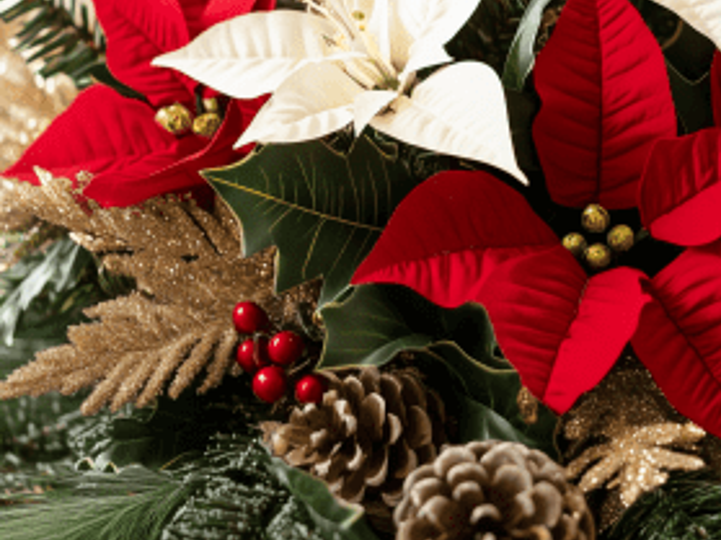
Question: The glittery gold sprig seen at x=629, y=440 less wide than 0.075 meters? Return JSON.
Answer: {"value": true}

Question: I'd like the distance from the camera to the red poinsettia flower seen at x=613, y=176. In m, please. Round it. Return JSON.
Answer: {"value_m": 0.85}

Question: What's the straight distance from the glittery gold sprig seen at x=629, y=440 over to the red poinsettia flower seen at x=613, y=176 in m? Round it. Return JSON.
Answer: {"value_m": 0.10}

